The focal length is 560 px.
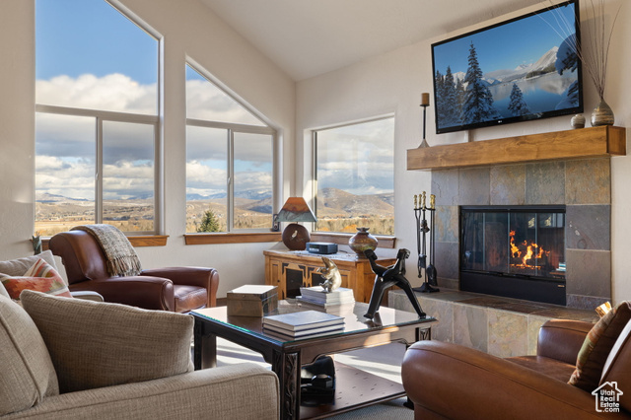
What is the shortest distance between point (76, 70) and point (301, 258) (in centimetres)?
278

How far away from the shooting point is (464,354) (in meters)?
1.71

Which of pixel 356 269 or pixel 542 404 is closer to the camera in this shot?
pixel 542 404

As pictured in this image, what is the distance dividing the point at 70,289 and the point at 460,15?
3.59 metres

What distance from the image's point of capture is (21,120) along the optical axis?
4.77m

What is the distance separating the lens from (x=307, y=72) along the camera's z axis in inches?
249

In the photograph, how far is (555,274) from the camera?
13.2 ft

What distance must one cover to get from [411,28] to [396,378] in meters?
3.06

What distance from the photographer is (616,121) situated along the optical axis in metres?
3.66

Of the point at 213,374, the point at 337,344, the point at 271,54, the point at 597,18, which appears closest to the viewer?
the point at 213,374

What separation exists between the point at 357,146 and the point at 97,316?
15.7 feet

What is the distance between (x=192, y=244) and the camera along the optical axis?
19.1 ft

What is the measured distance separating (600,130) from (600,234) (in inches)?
28.1

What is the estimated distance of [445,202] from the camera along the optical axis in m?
4.79

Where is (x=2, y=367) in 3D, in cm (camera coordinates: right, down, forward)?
(-64, 32, 115)

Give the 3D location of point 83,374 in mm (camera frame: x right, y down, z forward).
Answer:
(-549, 388, 1329)

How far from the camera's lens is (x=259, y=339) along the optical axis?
2387 millimetres

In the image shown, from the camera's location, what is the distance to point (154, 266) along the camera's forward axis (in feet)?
18.3

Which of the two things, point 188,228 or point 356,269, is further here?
point 188,228

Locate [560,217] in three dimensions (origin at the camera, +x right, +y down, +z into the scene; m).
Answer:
(1.75, 0.05, 4.00)

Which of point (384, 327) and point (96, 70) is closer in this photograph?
point (384, 327)

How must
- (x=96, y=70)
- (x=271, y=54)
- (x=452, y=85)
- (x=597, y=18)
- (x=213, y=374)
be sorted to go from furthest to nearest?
(x=271, y=54), (x=96, y=70), (x=452, y=85), (x=597, y=18), (x=213, y=374)

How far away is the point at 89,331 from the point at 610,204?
3443 mm
